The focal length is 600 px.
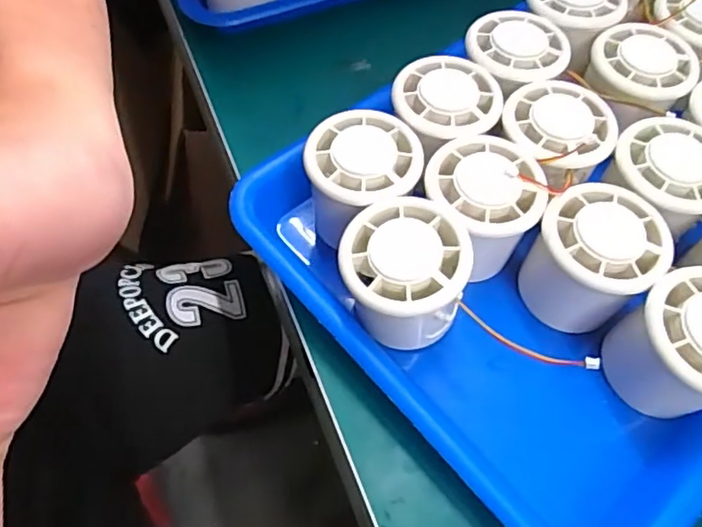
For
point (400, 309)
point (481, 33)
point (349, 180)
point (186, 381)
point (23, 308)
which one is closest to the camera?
point (23, 308)

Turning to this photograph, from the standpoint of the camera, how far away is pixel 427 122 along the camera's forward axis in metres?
0.306

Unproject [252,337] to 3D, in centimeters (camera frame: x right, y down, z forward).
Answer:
(-8.3, 6.2, 51.1)

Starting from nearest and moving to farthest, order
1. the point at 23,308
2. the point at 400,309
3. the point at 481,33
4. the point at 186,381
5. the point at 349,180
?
the point at 23,308
the point at 400,309
the point at 349,180
the point at 481,33
the point at 186,381

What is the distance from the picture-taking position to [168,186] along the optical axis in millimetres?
868

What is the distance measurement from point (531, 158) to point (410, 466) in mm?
157

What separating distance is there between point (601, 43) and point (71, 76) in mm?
295

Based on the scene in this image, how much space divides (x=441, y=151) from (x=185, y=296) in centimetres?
29.8

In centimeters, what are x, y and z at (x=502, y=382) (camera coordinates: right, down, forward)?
(7.4, 5.8, 29.7)

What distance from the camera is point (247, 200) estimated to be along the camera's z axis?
308 mm

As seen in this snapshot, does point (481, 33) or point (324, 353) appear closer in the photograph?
point (324, 353)

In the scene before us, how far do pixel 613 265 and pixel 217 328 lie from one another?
0.335m

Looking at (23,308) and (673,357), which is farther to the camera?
(673,357)

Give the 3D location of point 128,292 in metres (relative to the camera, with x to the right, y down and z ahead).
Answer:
(-0.186, 0.024, 0.503)

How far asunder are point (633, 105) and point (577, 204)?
90 mm

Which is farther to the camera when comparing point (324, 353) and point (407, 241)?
point (324, 353)

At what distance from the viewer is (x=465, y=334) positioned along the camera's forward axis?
0.303 metres

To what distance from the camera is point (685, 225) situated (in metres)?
0.304

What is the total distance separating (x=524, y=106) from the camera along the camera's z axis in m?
0.315

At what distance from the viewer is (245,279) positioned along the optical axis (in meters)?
0.544

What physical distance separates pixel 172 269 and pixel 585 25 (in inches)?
14.99

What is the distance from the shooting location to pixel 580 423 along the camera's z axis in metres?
0.288

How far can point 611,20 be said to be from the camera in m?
0.348
